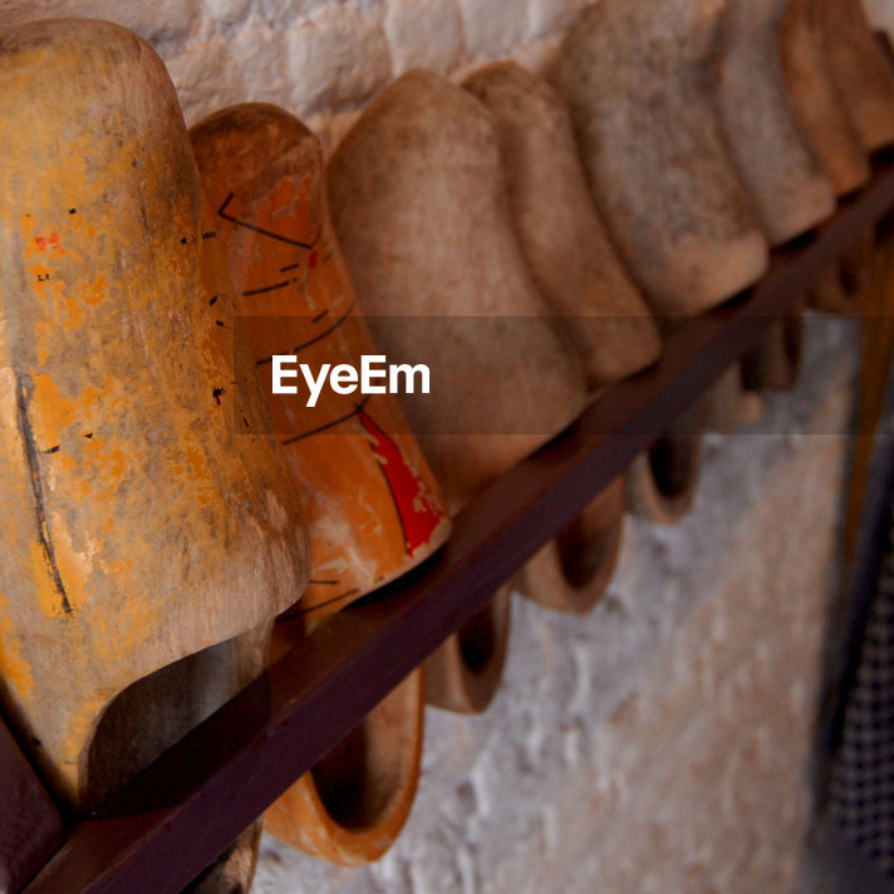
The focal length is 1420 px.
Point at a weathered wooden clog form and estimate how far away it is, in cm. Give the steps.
Location: (59, 379)
Opposite edges: (1, 39), (84, 804)
Apparent size = sqrt((84 - 1)**2 + (804 - 39)**2) = 769 px
Real size ~ 21.2 cm
Distance = focal length * real size / apparent size = 1420 * 21.2 / 769 = 39.1 cm
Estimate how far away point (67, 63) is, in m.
0.384
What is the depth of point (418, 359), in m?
0.567
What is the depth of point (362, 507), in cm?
49.7
